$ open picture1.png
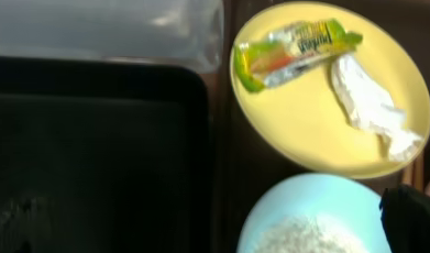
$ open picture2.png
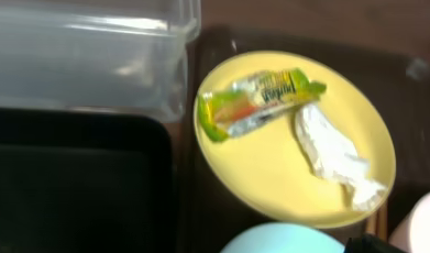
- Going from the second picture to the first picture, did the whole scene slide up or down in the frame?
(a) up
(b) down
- a
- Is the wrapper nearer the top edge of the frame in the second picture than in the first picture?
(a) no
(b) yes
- a
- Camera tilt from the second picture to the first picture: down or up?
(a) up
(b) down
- b
